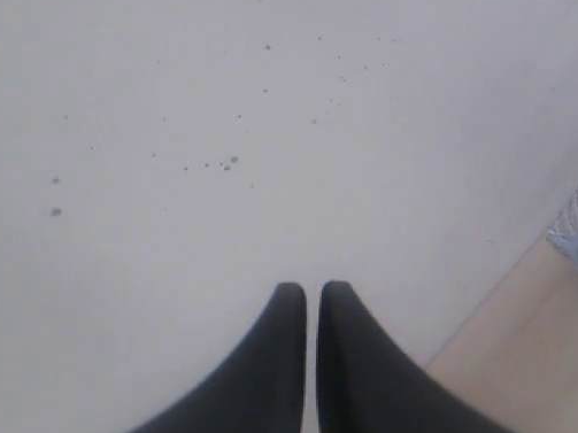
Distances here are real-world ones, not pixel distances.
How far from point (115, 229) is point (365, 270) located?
231 millimetres

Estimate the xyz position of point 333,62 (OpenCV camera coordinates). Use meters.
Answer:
(0.036, -0.122, 0.445)

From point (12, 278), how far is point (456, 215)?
0.39 metres

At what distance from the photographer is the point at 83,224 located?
0.45m

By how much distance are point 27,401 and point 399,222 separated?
362 millimetres

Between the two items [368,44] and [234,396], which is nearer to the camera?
[234,396]

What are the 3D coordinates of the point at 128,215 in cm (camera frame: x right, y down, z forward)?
(-12.8, -0.1, 45.7)

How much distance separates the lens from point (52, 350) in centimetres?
49.0

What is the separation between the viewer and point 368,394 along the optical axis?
0.07m

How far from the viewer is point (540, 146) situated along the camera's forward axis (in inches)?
20.91

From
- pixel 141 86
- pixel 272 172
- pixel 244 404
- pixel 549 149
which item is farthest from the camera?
pixel 549 149

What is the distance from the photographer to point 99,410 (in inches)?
20.83

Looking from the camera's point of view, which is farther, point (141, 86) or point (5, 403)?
point (5, 403)

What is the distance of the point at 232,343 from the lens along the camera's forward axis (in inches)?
21.22

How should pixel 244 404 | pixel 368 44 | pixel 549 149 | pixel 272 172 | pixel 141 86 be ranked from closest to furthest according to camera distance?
pixel 244 404 → pixel 141 86 → pixel 368 44 → pixel 272 172 → pixel 549 149

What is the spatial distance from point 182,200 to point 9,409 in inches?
9.28

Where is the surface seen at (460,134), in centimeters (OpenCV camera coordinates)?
(15.5, -7.4, 50.4)

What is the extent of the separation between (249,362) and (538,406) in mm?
501

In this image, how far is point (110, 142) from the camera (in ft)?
1.41

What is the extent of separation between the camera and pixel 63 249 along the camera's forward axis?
0.46 meters

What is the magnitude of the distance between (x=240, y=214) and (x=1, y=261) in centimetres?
18.4

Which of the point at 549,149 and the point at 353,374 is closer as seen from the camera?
the point at 353,374

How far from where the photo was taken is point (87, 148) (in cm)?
42.5
